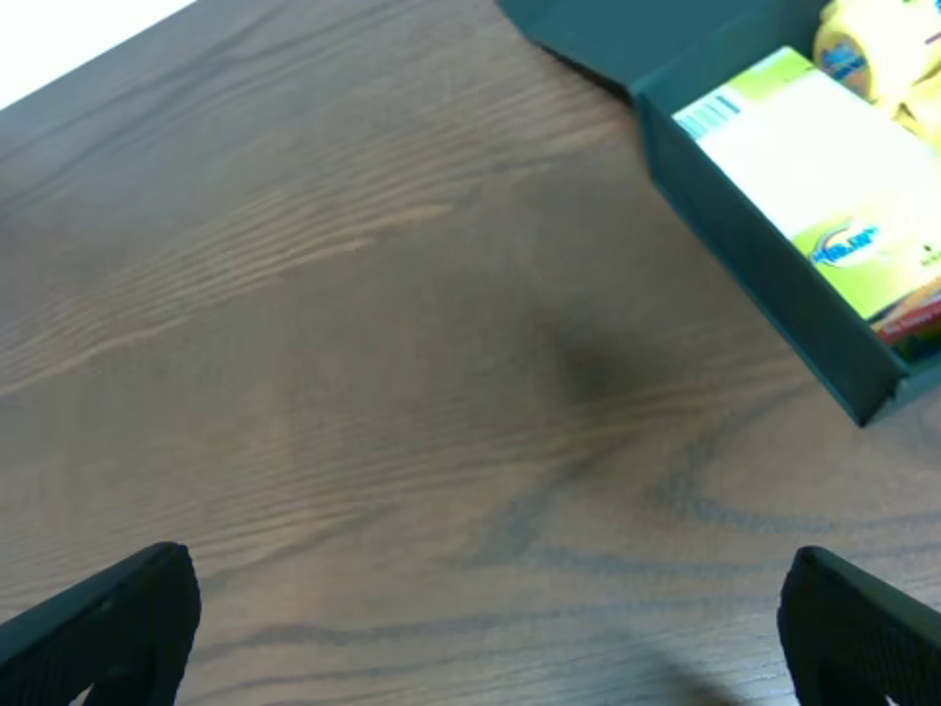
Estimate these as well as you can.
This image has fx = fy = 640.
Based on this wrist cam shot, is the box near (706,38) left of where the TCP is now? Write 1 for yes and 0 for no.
0
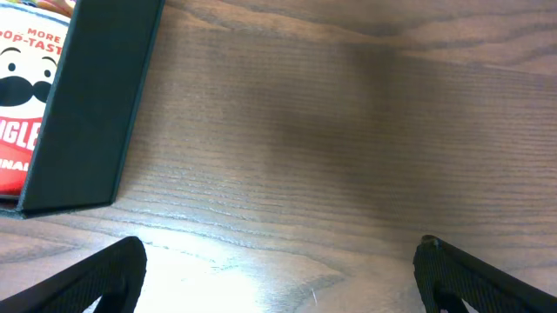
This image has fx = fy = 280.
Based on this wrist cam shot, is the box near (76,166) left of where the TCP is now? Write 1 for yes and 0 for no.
1
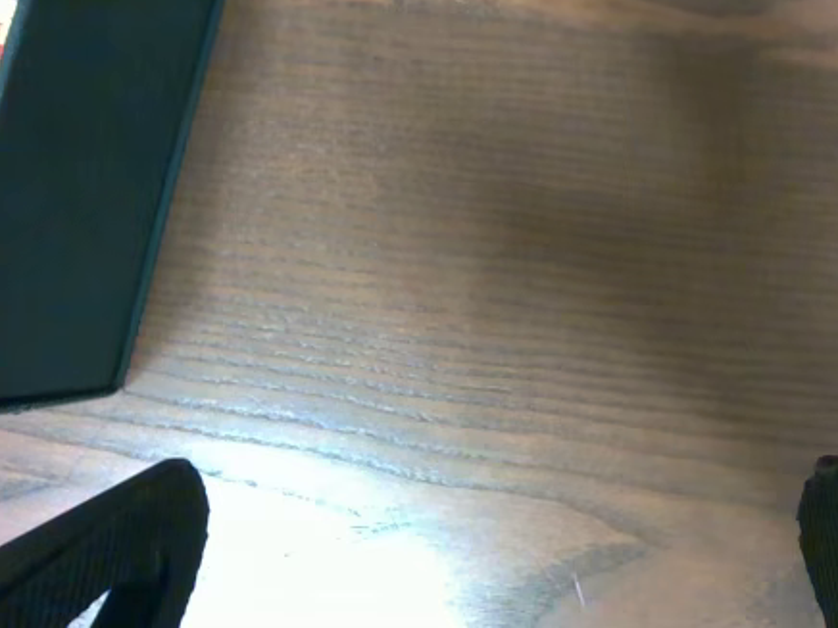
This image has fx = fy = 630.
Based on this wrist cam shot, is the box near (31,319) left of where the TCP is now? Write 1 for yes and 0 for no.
1
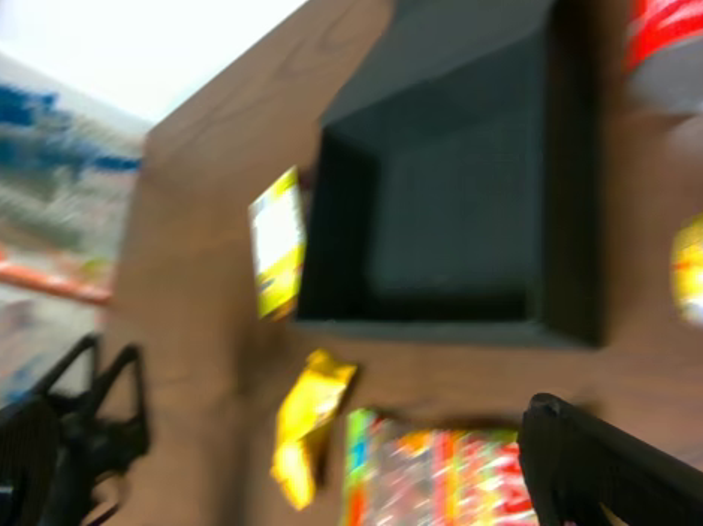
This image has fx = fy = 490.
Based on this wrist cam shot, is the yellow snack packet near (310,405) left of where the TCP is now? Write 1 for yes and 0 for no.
0
